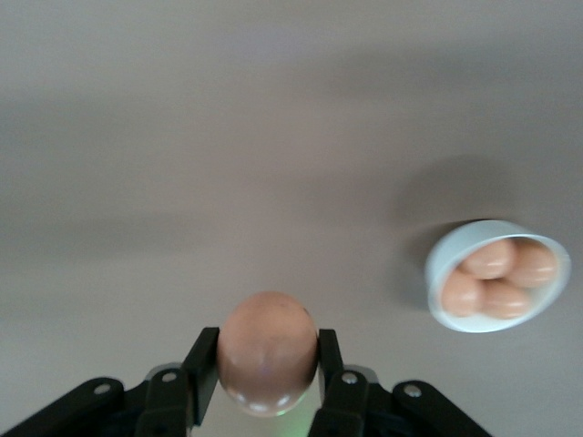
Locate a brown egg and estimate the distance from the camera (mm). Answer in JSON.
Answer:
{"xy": [267, 350], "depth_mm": 135}

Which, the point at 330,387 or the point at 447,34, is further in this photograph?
the point at 447,34

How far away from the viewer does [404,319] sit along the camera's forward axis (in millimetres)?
402

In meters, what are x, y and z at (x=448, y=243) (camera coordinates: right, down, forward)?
(0.146, 0.022, 0.332)

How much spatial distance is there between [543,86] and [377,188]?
0.497 feet

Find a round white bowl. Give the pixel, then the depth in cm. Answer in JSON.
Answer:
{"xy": [490, 325], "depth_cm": 34.9}

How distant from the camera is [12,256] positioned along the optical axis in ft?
1.100

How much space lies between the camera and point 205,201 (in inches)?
12.43

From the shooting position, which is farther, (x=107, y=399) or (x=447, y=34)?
(x=447, y=34)

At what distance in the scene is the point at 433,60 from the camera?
0.266 metres

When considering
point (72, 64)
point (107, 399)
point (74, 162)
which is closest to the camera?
point (107, 399)

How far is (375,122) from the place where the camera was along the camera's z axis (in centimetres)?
28.7

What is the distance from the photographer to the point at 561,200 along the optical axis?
1.090 ft

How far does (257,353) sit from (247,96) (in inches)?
7.98

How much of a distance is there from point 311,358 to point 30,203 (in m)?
0.301

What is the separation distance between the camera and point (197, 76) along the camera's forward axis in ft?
0.864

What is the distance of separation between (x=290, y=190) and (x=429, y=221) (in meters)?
0.138

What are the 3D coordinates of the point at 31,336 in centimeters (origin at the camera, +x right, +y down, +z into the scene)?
(-29.2, 13.0, 38.9)

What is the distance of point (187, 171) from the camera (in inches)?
11.85
